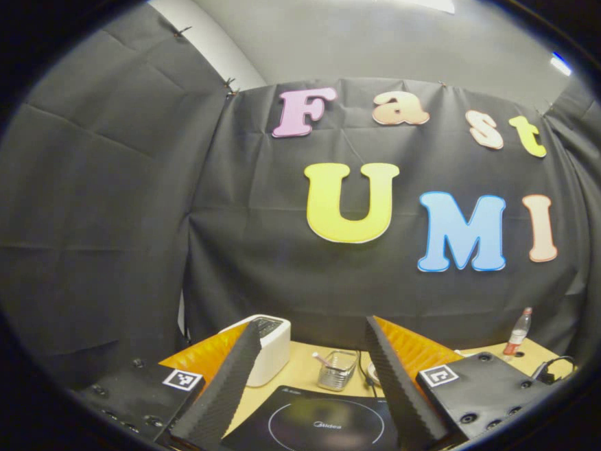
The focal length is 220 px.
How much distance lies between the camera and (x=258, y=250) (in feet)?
2.763

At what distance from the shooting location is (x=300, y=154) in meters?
0.885

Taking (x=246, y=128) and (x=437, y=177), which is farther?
(x=246, y=128)

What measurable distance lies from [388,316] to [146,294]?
0.878 metres

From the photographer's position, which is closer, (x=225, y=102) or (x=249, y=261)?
(x=249, y=261)

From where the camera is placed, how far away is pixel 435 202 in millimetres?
693

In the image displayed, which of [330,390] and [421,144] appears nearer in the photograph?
[330,390]

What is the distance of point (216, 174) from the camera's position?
3.106 feet

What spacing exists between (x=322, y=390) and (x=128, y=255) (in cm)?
77.5

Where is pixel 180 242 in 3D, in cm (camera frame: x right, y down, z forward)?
(-51.1, 8.1, 82.8)

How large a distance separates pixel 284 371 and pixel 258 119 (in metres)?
1.239

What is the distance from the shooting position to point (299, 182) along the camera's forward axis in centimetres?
85.9

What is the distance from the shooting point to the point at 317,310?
29.04 inches

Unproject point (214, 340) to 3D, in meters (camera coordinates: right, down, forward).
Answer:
(-0.053, 0.080, 0.110)

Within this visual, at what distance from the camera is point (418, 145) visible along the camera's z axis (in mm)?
751

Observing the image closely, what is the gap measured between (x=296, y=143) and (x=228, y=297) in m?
0.807

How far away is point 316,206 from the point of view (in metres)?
0.815
